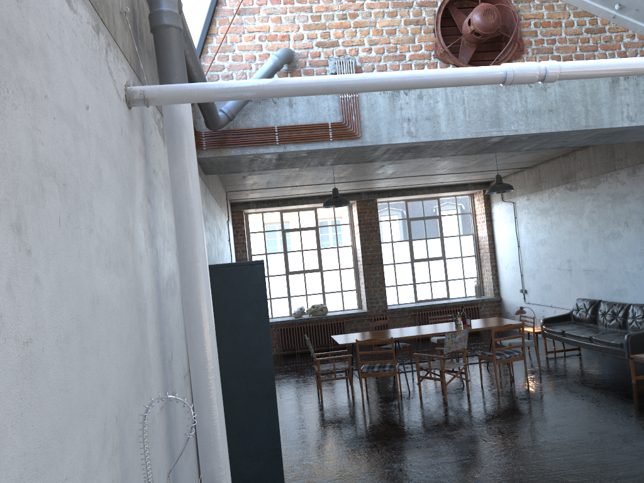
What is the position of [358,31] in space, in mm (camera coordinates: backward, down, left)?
(-6182, -2325, -408)

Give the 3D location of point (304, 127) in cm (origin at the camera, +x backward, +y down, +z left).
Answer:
(-596, -121, 18)

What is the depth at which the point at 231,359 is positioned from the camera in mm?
5239

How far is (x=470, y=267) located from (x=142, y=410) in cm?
1408

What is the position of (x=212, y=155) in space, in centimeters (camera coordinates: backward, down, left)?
(-583, -90, 115)

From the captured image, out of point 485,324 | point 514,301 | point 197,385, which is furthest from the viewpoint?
point 514,301

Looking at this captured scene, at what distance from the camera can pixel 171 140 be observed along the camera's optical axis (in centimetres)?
288

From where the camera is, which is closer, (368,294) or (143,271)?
(143,271)

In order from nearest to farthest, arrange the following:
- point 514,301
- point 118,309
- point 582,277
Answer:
point 118,309 < point 582,277 < point 514,301

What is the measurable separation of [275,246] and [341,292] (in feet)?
7.20

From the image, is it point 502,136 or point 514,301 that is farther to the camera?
point 514,301

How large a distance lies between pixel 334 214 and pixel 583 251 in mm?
6493

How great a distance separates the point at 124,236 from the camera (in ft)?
7.68

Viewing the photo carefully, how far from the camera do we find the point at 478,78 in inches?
112

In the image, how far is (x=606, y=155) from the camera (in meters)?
9.86

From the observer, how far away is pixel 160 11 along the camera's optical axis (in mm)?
2890

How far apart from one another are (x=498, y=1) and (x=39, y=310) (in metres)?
6.44

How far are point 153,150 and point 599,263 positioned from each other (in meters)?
9.42

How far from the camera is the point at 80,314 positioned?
168 centimetres

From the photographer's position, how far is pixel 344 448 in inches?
260

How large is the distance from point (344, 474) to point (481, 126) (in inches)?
158

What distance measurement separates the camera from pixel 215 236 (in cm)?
765

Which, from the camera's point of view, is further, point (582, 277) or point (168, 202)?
point (582, 277)
